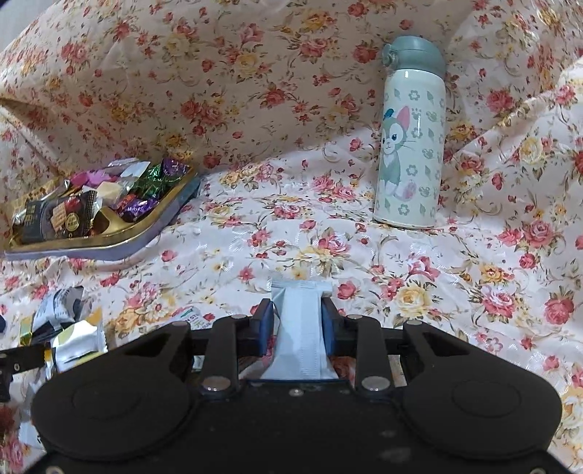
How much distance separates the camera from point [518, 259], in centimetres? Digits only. 17.8
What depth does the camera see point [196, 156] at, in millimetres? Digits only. 360
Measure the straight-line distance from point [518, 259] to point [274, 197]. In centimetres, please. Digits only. 26.5
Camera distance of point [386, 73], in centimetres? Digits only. 22.3
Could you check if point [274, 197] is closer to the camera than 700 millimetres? Yes
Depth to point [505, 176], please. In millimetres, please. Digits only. 196
